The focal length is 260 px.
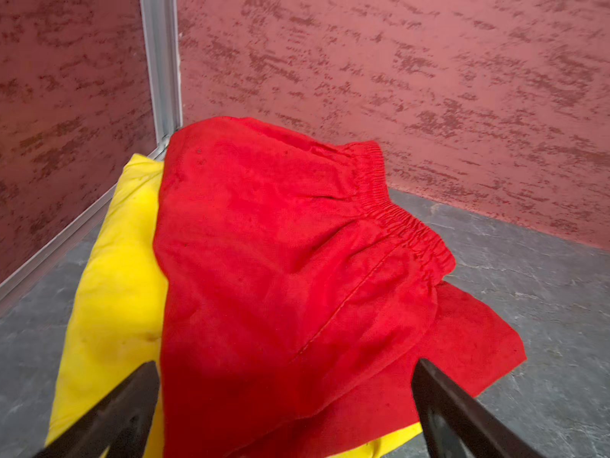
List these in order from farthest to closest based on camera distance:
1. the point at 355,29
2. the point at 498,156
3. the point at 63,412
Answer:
the point at 498,156
the point at 355,29
the point at 63,412

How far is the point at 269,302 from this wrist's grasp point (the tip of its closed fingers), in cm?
8.9

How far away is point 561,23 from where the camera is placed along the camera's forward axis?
33.1 centimetres

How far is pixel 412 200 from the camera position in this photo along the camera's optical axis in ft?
1.472

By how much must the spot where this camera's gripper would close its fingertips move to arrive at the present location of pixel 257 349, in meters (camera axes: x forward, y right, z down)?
(0.069, -0.023, 0.022)

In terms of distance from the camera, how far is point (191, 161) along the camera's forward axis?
211 millimetres

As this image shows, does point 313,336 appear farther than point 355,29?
No

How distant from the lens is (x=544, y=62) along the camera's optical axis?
1.168 feet

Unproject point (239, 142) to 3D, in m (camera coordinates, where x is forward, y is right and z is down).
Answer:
(0.232, -0.061, -0.075)

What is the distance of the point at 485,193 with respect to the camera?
48.5cm

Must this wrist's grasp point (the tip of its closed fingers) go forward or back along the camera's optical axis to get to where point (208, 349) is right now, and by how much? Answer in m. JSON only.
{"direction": "forward", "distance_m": 0.058}

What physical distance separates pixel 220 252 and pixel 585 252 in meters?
0.602

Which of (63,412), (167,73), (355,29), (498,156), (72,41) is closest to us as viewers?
(63,412)

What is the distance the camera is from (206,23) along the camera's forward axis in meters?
0.361

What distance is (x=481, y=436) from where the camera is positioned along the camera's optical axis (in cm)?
6.6

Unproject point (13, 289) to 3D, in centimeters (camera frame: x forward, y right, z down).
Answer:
(23.1, -28.8, 5.6)

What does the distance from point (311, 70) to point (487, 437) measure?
1.379 ft

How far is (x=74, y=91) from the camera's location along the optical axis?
0.845 ft

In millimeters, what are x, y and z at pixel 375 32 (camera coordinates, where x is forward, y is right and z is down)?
(351, 93, -247)

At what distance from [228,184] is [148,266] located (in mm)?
90

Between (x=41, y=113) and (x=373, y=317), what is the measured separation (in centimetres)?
34.9

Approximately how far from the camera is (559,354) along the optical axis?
0.296m

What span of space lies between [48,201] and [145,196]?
0.430 ft

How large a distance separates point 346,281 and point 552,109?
1.358 ft

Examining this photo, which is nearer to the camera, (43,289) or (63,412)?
(63,412)

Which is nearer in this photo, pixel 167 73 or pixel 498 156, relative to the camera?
pixel 167 73

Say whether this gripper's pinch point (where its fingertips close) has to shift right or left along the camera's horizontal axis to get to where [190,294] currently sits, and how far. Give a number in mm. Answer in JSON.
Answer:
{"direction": "left", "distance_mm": 67}
